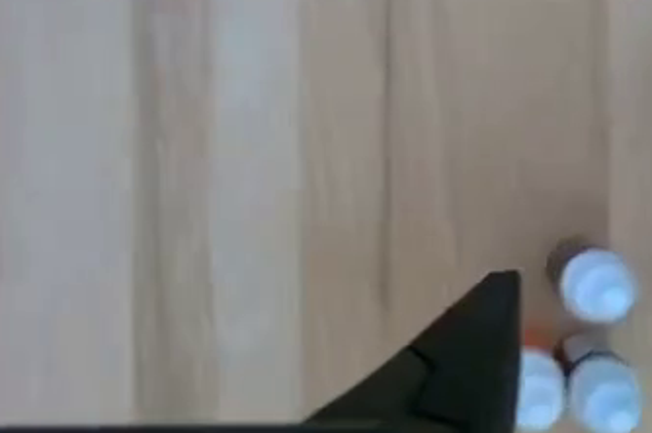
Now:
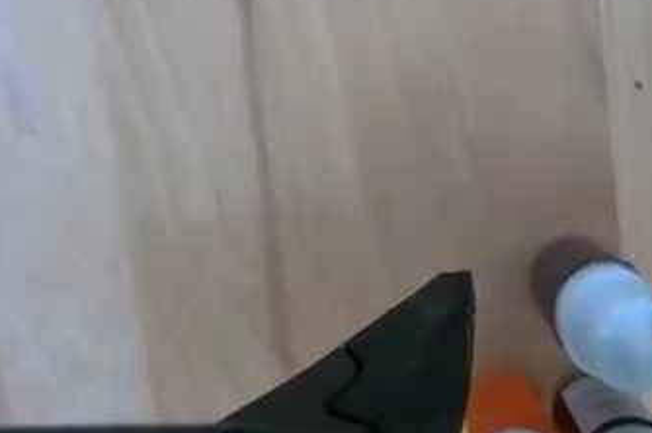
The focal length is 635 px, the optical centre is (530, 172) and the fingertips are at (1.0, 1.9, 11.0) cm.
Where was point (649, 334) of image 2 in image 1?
[619, 297]
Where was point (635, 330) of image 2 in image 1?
[611, 295]
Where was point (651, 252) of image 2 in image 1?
[629, 245]
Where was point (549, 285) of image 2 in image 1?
[558, 266]
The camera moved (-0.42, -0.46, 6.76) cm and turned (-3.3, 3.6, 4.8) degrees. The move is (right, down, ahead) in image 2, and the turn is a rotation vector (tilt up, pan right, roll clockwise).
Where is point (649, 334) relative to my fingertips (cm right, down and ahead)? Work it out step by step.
In image 1: (619, 297)
Lens distortion: small
With the camera's turn undone = (619, 297) rotated by (3.3, -3.6, -4.8) degrees = (586, 253)
Disparity in y = 253 - 334 = -81 px
Pixels from centre = 253 - 172 = 81 px
Depth = (focal length * move down - pixels from centre * move ahead) / disparity = (635 * (-0.46) - 81 * 6.76) / (-81) = (-292.1 - 547.56) / (-81) = -839.66 / (-81) = 10.4 cm
Right of the camera = (x - centre x) * depth / focal length = (649 - 530) * 10.4 / 635 = 1.9 cm
Down from the camera = (y - centre y) * depth / focal length = (334 - 172) * 10.4 / 635 = 2.7 cm
From the fingertips = (right, down, depth) - fingertips = (1.9, 2.7, 10.4) - (1.0, 1.9, 11.0) = (0.9, 0.8, -0.6) cm
Between the fingers? yes
